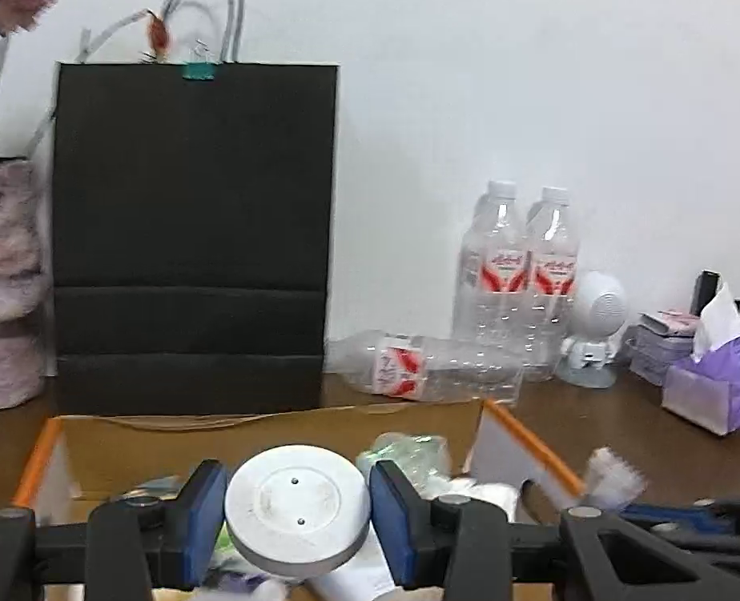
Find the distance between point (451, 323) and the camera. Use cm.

72.0

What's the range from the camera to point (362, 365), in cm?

62.2

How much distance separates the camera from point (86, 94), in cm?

45.5

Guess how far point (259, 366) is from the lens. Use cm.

54.7

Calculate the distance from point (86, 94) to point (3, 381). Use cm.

28.8

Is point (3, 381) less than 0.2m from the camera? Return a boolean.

False

